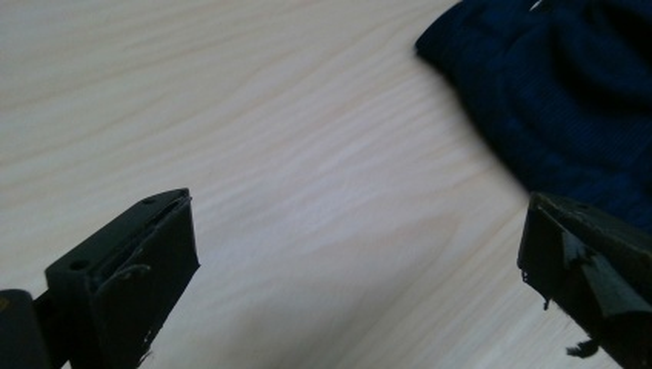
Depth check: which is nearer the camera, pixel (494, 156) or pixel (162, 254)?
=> Pixel (162, 254).
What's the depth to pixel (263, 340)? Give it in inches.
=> 4.9in.
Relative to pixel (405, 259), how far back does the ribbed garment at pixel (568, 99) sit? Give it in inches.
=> 1.1in.
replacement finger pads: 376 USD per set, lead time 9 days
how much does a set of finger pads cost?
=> A set of replacement finger pads costs 376 USD.
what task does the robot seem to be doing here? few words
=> Probably handling or folding cloth
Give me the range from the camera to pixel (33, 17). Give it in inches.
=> 8.1in.
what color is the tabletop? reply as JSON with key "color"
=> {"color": "light beige"}
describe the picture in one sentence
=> An open black gripper with worn fingertips is over a pale wood-grain surface, with a dark blue piece of fabric at the upper right.
